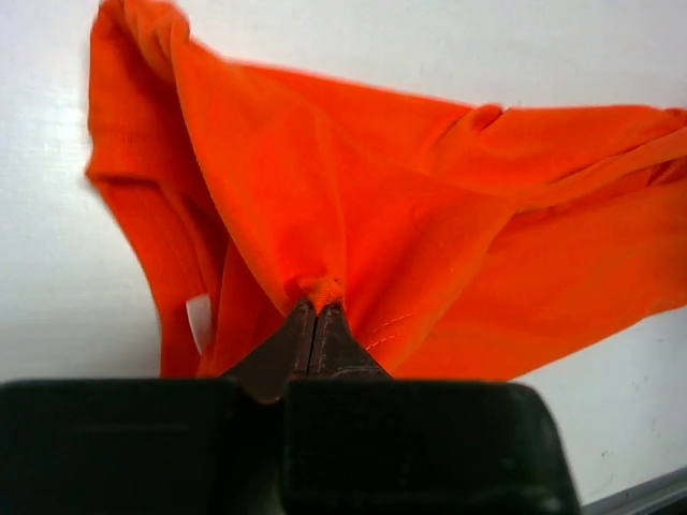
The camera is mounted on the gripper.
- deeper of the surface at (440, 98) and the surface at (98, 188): the surface at (440, 98)
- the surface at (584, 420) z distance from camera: 37 cm
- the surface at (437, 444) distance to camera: 3 cm
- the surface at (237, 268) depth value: 21 cm
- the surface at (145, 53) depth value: 19 cm
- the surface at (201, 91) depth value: 20 cm
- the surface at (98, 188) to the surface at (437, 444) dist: 21 cm
